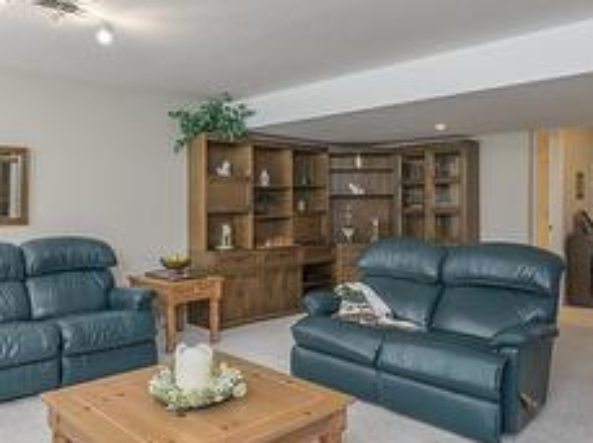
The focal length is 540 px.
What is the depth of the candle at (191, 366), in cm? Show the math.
Opposite edges: (195, 344), (194, 390)
Actual size ≈ 19.4 cm
Size in the image = √((195 - 194)² + (390 - 344)²) = 46 px
Depth = focal length × actual size / size in the image = 540 × 19.4 / 46 = 227.7 cm
